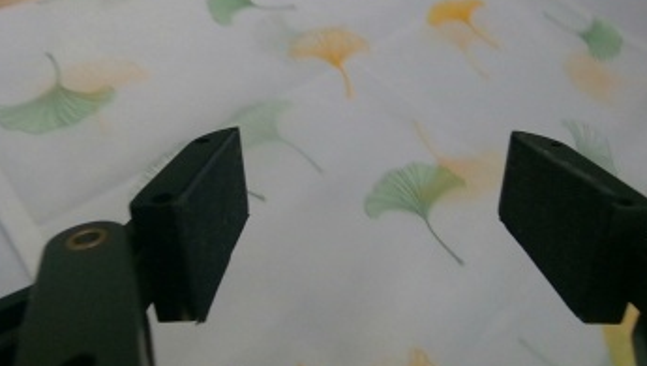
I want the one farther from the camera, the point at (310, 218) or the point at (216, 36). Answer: Of the point at (310, 218) and the point at (216, 36), the one farther from the camera is the point at (216, 36).
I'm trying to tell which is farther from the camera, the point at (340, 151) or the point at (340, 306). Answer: Between the point at (340, 151) and the point at (340, 306), the one lying at greater depth is the point at (340, 151).
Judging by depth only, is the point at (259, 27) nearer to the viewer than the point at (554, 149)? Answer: no
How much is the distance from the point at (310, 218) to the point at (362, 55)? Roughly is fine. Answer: Taking depth into account, the point at (310, 218) and the point at (362, 55) are 0.13 m apart.
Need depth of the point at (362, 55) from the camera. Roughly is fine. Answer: The picture puts the point at (362, 55) at a depth of 0.27 m.
